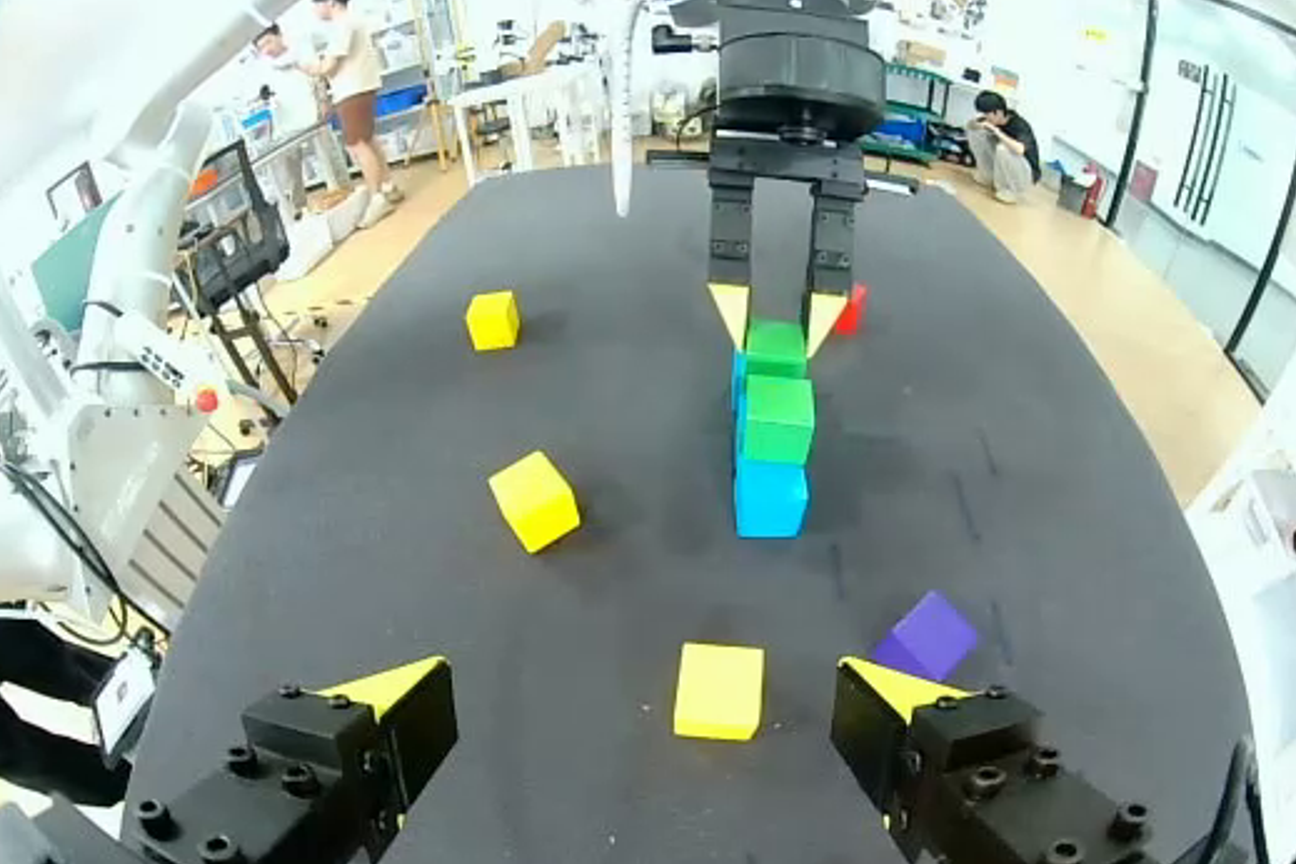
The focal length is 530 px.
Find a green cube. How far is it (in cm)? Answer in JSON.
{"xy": [777, 418], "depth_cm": 22.3}
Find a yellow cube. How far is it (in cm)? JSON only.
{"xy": [533, 493], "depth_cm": 23.7}
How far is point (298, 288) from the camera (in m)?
2.172
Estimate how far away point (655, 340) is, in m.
0.359
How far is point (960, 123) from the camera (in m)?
3.018
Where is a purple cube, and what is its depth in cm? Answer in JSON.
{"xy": [932, 638], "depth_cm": 18.4}
